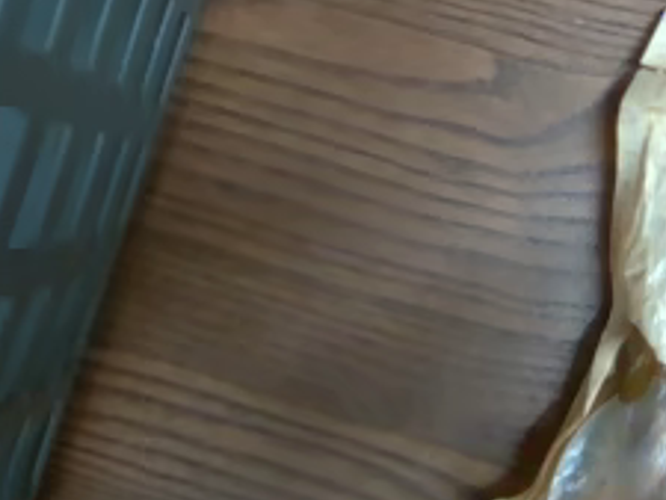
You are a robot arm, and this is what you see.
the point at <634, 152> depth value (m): 0.279
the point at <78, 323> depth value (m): 0.297
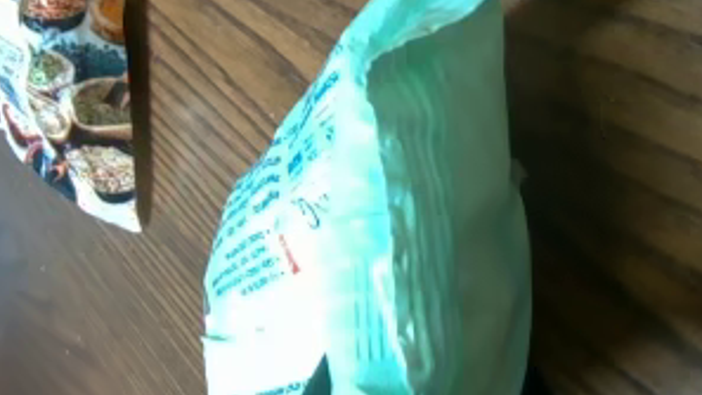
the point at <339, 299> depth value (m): 0.073
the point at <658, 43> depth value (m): 0.092
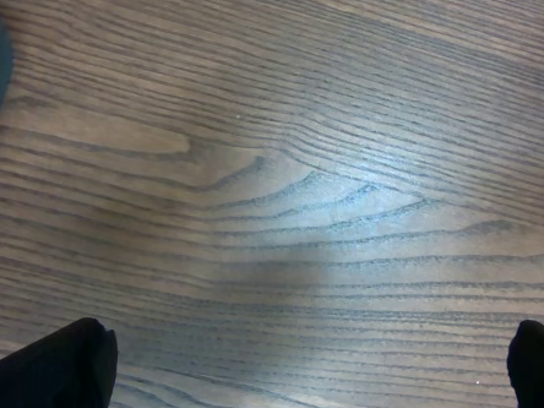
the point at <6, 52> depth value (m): 0.204
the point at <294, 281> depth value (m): 0.215
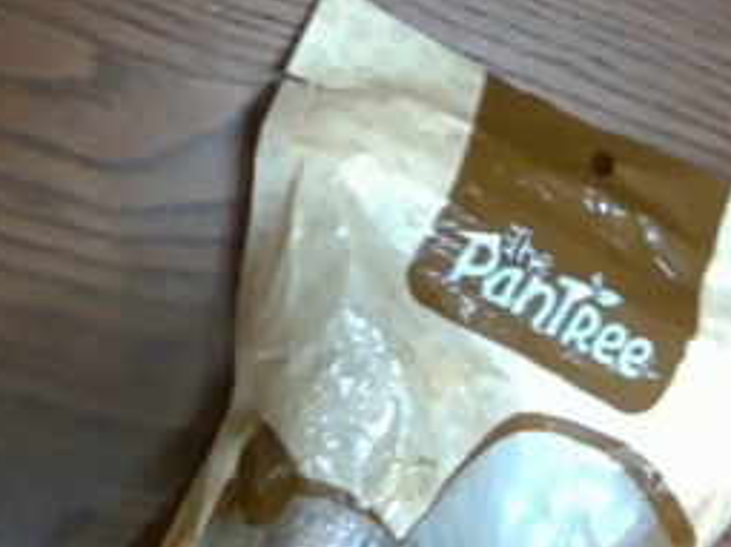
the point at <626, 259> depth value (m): 0.225
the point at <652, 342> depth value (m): 0.227
